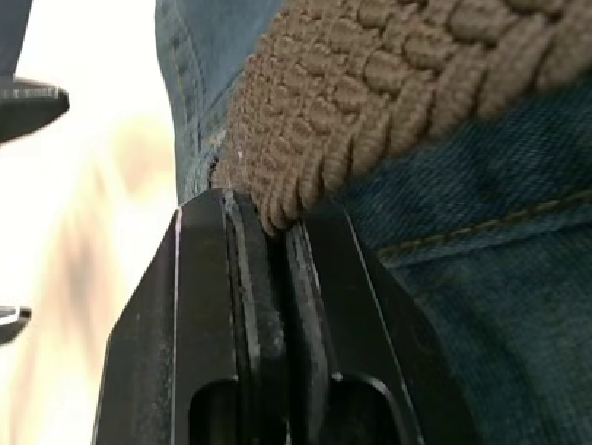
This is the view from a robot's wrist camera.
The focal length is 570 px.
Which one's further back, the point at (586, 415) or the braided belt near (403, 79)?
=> the point at (586, 415)
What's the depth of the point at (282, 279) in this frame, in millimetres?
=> 67 mm
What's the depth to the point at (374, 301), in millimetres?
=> 65 mm
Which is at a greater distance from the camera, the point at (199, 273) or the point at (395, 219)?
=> the point at (395, 219)
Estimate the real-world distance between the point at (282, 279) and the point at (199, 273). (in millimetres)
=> 10 mm
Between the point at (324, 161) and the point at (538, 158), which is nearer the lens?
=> the point at (324, 161)
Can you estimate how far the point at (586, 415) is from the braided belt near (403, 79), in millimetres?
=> 60 mm
